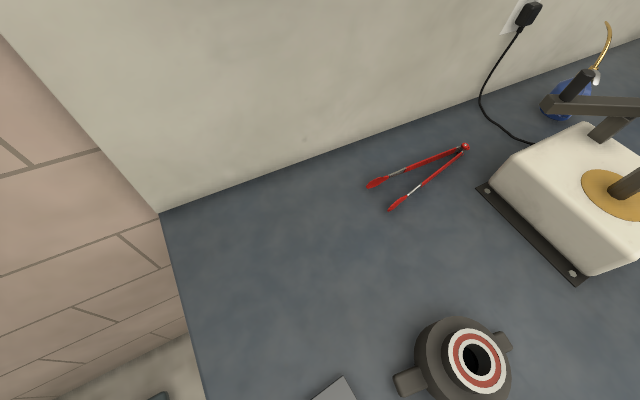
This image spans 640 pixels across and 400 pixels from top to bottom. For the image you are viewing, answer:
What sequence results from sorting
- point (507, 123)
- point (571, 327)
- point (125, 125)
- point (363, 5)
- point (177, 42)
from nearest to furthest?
point (177, 42), point (125, 125), point (363, 5), point (571, 327), point (507, 123)

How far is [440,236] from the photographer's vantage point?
20.69 inches

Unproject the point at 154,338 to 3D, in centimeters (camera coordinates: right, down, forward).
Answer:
(-63.6, 53.2, 105.7)

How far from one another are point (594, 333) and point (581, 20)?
2.594 ft

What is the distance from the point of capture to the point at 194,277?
45.8cm

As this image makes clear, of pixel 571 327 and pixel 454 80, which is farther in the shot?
pixel 454 80

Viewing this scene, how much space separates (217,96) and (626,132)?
1012mm

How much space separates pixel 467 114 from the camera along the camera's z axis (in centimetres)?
73.3

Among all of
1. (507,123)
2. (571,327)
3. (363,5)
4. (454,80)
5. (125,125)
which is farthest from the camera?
(507,123)

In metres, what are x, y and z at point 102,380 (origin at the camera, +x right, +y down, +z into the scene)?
(-0.847, 0.703, 1.071)

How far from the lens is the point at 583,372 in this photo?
41.1cm

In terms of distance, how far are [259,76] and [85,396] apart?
4.522ft

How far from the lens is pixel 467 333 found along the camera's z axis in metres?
0.367

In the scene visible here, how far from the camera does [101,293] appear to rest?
26.48 inches

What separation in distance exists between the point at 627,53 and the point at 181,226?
1.521 meters

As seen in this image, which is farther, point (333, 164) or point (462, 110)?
point (462, 110)

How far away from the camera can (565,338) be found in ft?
1.431

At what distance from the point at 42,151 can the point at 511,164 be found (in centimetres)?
75.4

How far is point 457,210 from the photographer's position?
56.1cm

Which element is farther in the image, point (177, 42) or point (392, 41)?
point (392, 41)

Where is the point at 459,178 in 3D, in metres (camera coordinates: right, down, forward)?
(0.308, -0.048, 0.608)

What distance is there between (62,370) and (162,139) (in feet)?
3.274

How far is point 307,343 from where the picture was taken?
1.355 ft
